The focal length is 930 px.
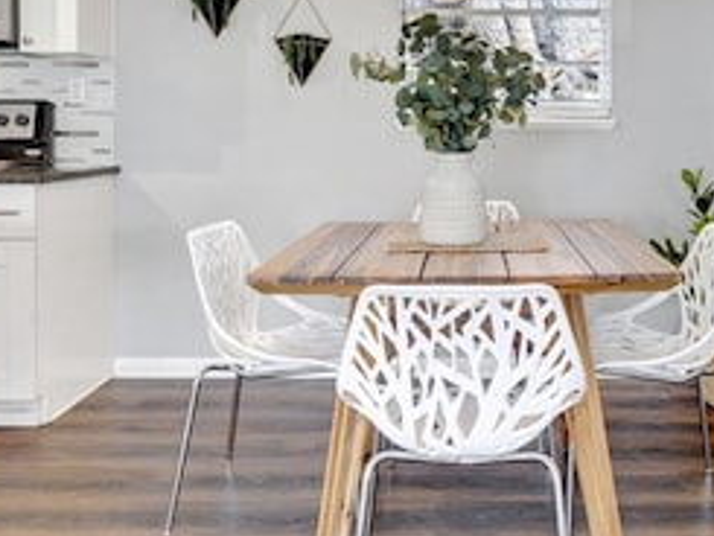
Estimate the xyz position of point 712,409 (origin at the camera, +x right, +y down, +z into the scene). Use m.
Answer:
(1.33, 0.52, 3.44)

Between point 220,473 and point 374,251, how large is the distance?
1000mm

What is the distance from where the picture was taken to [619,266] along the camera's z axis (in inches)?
80.3

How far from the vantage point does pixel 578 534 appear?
247cm

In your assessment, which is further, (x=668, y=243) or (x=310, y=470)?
(x=668, y=243)

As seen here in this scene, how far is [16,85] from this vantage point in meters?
4.01

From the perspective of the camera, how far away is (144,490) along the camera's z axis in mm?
2905

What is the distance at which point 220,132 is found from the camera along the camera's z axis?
3.98 metres

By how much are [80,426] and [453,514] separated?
1534mm

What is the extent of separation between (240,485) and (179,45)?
75.7 inches

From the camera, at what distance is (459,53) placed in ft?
7.58

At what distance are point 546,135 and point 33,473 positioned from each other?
88.2 inches

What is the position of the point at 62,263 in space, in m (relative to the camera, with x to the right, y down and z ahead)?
(-1.08, -0.04, 3.66)

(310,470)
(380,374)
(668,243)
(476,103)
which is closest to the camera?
(380,374)

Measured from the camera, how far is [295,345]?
2.67 meters

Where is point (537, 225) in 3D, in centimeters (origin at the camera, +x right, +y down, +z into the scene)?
(58, -14, 293)

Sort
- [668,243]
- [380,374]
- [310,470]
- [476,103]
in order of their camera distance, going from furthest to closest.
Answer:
[668,243]
[310,470]
[476,103]
[380,374]

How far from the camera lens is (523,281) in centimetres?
190

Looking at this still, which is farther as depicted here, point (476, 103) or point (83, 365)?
point (83, 365)

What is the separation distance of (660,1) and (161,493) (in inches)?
104

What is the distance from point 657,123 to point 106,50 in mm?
2309

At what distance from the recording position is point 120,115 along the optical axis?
4.01 meters

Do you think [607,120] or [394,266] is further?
[607,120]
